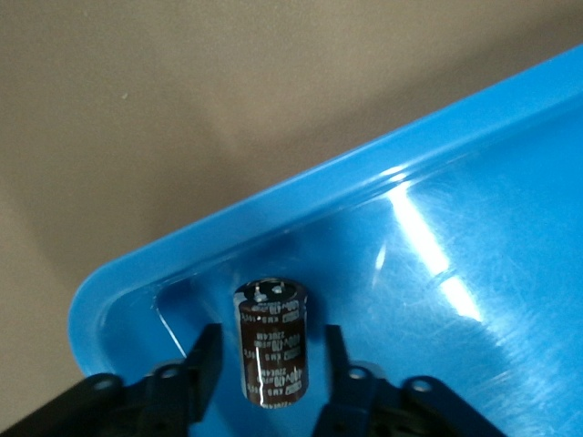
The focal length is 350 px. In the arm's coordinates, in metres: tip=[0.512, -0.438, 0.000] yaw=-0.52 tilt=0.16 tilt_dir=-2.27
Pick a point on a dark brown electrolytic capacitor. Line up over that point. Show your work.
Dark brown electrolytic capacitor: pixel (270, 350)
Spot straight below the gripper: (272, 355)
Offset right in the image: about 0.002 m
Offset up in the image: about 0.019 m
Image right, in the arm's axes = (cos(yaw), sin(yaw)) = (cos(-0.52), sin(-0.52)) = (0.868, -0.497)
Image up, in the arm's axes = (-sin(yaw), cos(yaw)) = (0.497, 0.868)
Move = offset right * image right + offset up * image up = 0.002 * (0.868, -0.497) + 0.019 * (0.497, 0.868) = (0.011, 0.015) m
Goal = tip + move = (0.512, -0.438) + (0.011, 0.015) = (0.523, -0.423) m
Distance to move = sqrt(0.011^2 + 0.015^2) = 0.019 m
Lined up already (within 0.02 m)? 0.019 < 0.02, so yes
